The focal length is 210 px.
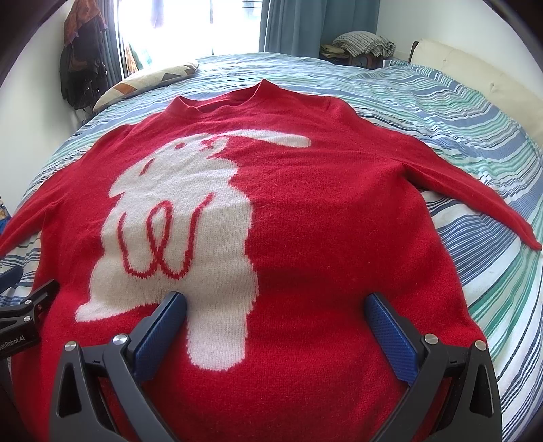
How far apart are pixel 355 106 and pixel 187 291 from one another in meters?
0.372

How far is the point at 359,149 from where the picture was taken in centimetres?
17.1

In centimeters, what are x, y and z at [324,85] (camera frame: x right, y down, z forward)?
(12.5, -36.8, 41.0)

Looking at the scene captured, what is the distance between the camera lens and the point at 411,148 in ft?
0.654

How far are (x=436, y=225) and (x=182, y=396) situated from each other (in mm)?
195

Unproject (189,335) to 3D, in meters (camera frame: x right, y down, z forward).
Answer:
(-0.040, 0.047, 0.085)

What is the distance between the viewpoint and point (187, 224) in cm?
11.2

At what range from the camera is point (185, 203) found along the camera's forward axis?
12.4 centimetres

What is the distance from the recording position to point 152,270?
9.8cm

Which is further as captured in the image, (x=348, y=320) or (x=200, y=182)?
(x=200, y=182)

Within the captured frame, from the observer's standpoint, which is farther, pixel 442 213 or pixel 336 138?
pixel 336 138

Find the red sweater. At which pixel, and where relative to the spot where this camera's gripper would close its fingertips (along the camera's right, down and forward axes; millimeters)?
(305,211), offset (17, -50, -11)

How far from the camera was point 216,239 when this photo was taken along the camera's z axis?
0.106 m

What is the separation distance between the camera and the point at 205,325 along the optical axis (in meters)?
0.088

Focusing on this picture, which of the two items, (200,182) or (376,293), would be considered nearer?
(376,293)

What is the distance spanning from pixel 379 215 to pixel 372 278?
40 millimetres

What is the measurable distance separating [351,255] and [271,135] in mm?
135

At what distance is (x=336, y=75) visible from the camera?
23.06 inches
